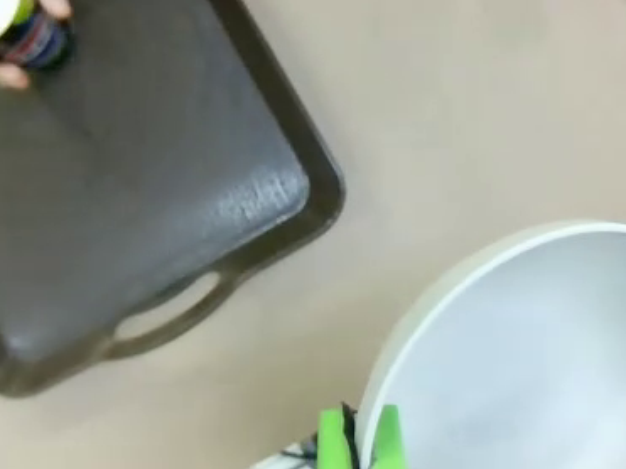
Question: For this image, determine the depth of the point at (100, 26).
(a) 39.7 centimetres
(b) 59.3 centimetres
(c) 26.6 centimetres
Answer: (a) 39.7 centimetres

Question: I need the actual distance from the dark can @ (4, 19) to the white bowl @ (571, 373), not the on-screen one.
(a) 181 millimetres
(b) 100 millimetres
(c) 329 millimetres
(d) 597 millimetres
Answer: (c) 329 millimetres

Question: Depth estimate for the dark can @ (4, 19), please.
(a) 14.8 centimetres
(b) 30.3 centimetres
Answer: (b) 30.3 centimetres

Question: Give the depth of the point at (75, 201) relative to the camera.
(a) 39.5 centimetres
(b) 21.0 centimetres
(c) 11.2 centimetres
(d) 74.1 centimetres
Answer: (a) 39.5 centimetres

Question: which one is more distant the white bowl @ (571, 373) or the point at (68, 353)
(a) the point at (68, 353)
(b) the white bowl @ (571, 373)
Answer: (a) the point at (68, 353)

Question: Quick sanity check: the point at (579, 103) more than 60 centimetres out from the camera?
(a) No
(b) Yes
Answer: (a) No

